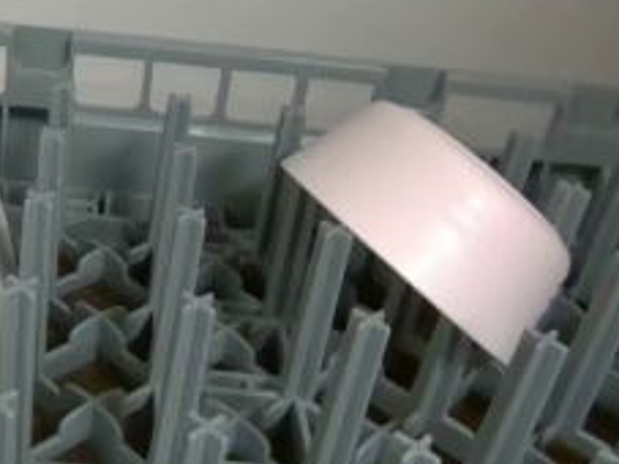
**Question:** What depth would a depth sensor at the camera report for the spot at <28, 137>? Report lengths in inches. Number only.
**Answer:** 18.1

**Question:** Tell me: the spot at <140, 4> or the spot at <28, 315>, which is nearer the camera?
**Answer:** spot at <28, 315>

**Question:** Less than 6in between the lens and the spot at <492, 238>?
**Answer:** No

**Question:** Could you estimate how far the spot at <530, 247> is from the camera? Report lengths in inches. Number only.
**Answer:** 13.5

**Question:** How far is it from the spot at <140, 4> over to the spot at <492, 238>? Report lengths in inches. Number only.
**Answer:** 13.5

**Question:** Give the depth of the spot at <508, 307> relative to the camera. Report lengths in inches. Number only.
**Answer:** 13.1

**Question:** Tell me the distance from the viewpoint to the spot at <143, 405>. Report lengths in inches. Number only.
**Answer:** 13.5

